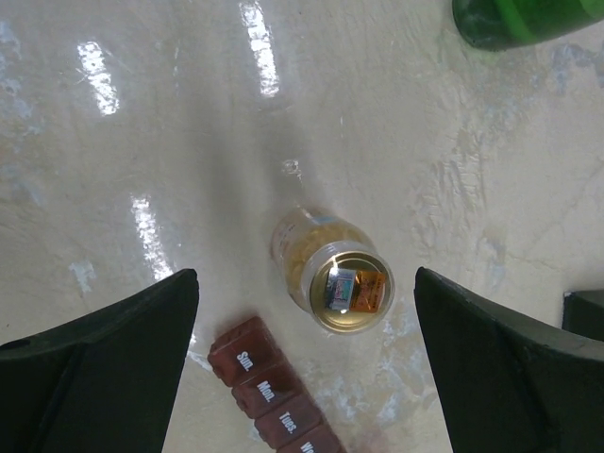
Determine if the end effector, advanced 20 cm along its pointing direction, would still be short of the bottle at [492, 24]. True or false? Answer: False
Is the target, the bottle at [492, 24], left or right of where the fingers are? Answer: Right!
